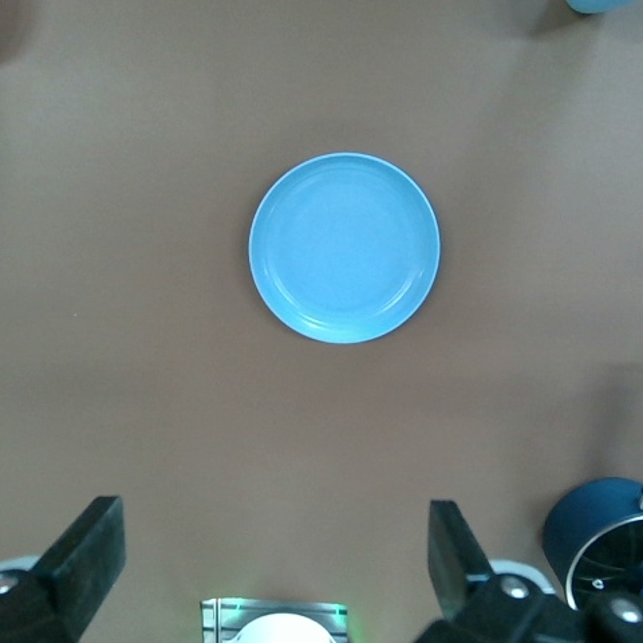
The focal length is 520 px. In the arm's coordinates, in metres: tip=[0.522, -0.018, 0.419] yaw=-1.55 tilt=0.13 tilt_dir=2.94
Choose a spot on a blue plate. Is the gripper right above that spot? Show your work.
Blue plate: at (343, 235)
Where the gripper would land: (312, 286)
Error right in the picture ~ 0.034 m
Error up in the picture ~ 0.055 m
Picture right, in the arm's axes = (cos(yaw), sin(yaw)) = (cos(-1.55), sin(-1.55)) = (0.021, -1.000)
Picture up, in the arm's axes = (-sin(yaw), cos(yaw)) = (1.000, 0.021)
Move = error right * picture right + error up * picture up = 0.034 * (0.021, -1.000) + 0.055 * (1.000, 0.021) = (0.056, -0.033) m
Target = tip + move = (0.522, -0.018) + (0.056, -0.033) = (0.578, -0.051) m
Distance to move = sqrt(0.056**2 + (-0.033)**2) = 0.065 m
Lined up (within 0.02 m)? 0.065 >= 0.02, so no
